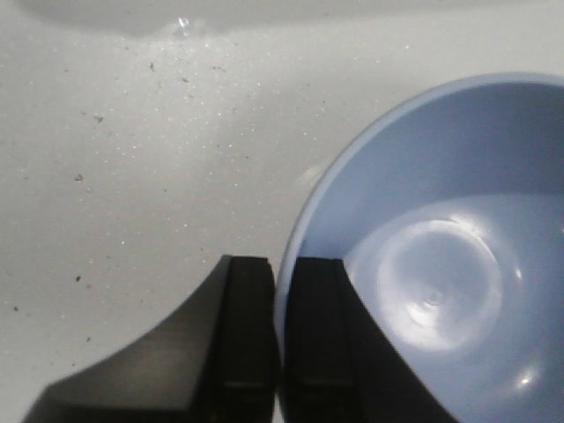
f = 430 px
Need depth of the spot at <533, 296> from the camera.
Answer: approximately 0.165 m
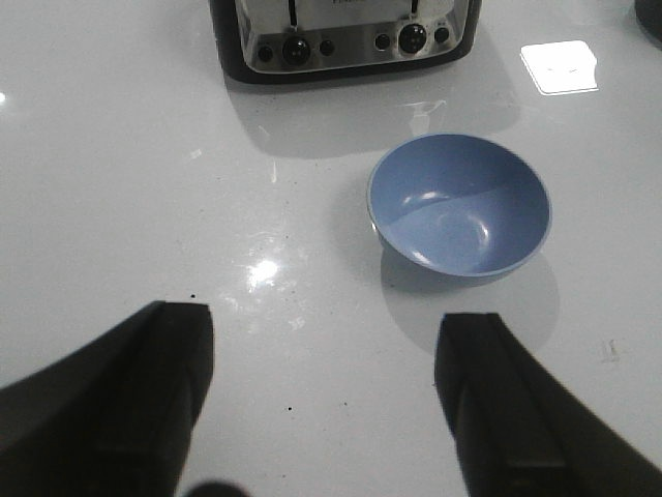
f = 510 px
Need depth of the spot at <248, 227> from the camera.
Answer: approximately 0.434 m
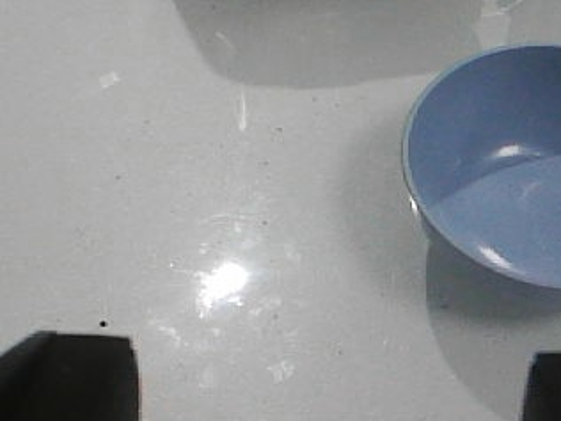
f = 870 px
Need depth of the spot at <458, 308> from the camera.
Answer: approximately 0.395 m
